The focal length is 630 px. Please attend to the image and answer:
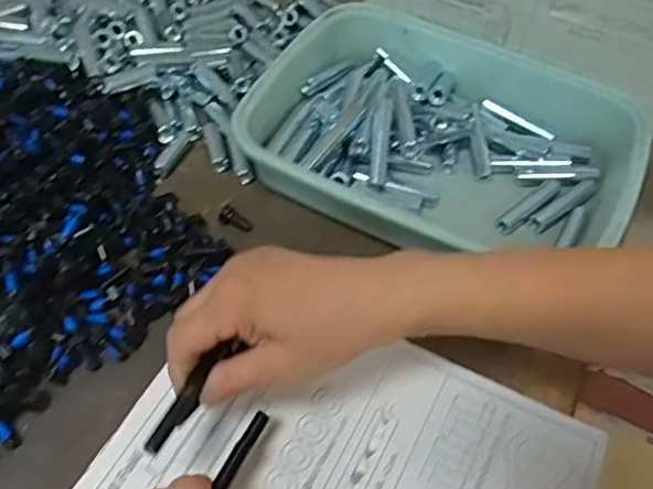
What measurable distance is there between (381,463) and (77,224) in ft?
0.937

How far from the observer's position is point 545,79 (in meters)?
0.608

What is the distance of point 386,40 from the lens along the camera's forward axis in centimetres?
64.0

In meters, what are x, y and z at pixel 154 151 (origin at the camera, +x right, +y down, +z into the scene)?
(-0.149, -0.078, 0.559)

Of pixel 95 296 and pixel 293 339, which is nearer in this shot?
pixel 293 339

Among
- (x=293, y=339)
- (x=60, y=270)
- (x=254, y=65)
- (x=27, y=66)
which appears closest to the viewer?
(x=293, y=339)

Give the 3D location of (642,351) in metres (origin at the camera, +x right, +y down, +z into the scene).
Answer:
(0.173, 0.060, 0.342)

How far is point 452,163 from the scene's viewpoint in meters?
0.591

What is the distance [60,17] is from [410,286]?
463 millimetres

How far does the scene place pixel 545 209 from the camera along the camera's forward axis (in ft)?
1.841

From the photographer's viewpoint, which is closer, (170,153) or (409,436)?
(409,436)

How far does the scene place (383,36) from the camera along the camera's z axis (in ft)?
2.093

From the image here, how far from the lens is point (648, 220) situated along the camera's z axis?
37.00 inches

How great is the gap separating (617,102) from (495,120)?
10.5cm

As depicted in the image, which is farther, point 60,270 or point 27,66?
point 27,66

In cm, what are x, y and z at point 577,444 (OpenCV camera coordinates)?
(16.0, 12.9, 39.1)

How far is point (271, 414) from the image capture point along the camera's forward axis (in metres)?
0.397

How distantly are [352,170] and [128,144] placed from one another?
0.199 meters

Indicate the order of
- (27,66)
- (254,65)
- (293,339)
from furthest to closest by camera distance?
(254,65), (27,66), (293,339)

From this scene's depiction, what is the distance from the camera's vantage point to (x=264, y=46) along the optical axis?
2.126ft

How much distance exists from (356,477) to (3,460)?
0.233m

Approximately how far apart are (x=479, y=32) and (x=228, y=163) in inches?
11.30

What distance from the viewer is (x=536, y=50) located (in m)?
0.639
